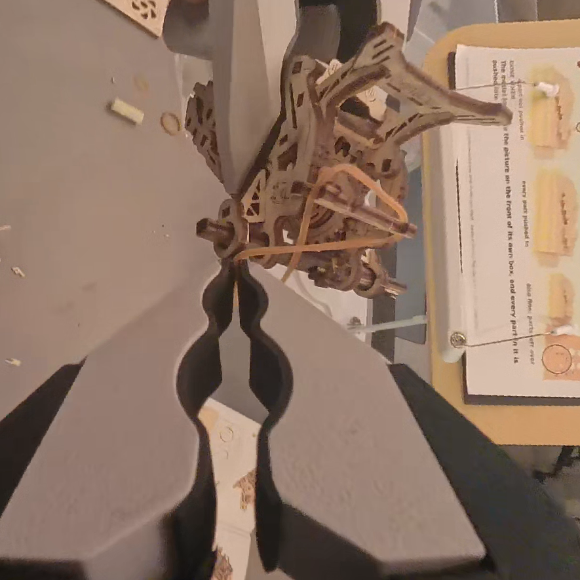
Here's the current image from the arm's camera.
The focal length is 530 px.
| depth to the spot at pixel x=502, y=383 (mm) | 411 |
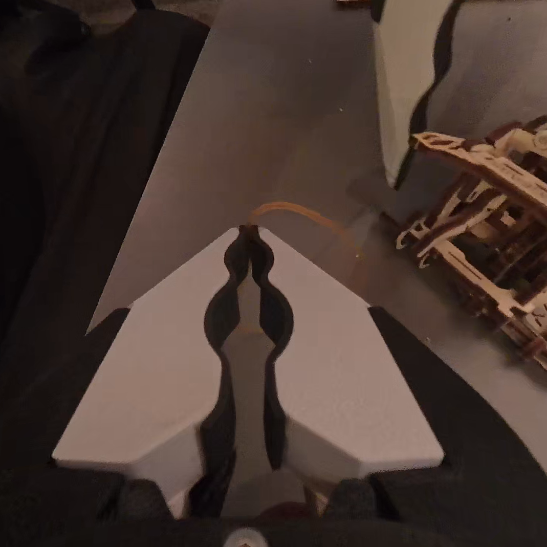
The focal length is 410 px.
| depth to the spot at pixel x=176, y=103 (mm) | 270 |
